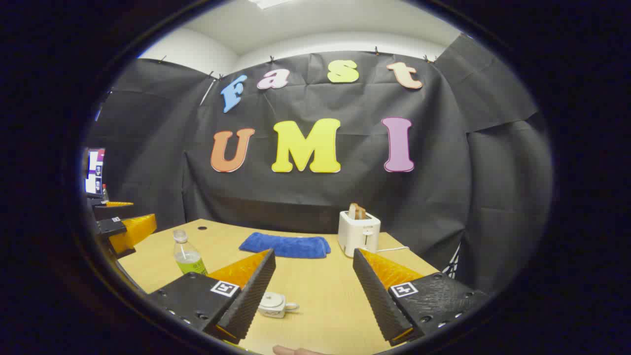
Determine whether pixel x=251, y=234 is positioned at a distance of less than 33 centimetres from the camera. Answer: no
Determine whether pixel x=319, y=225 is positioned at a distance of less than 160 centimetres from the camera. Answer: yes
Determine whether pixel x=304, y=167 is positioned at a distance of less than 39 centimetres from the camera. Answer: no
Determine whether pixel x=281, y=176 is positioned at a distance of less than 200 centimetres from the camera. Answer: yes
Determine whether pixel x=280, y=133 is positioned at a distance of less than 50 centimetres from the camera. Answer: no
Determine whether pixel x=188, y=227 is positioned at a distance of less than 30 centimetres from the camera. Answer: no
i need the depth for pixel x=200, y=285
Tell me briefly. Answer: The camera is 6.0 centimetres from pixel x=200, y=285.
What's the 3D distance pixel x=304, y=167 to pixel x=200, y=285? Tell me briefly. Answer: 75.9 centimetres or so.
